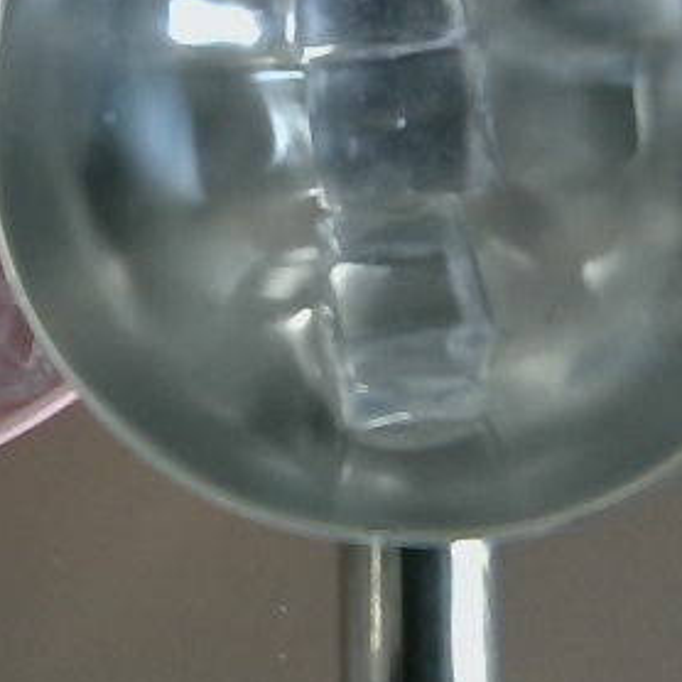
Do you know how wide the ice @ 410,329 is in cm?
1.8 centimeters
